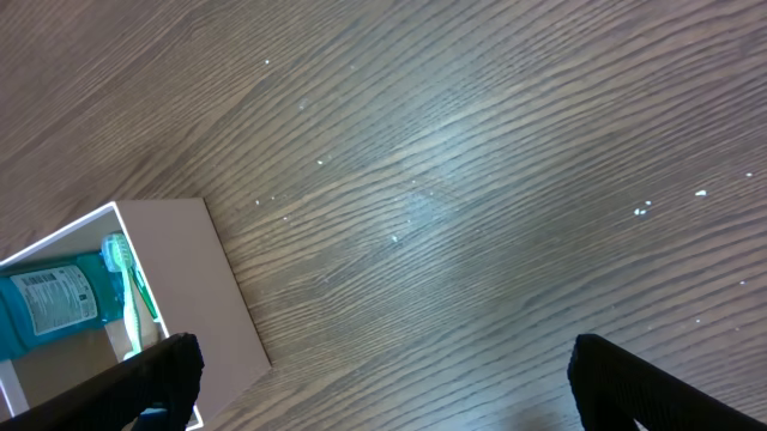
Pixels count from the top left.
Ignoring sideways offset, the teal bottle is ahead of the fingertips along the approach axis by 21.7 cm.
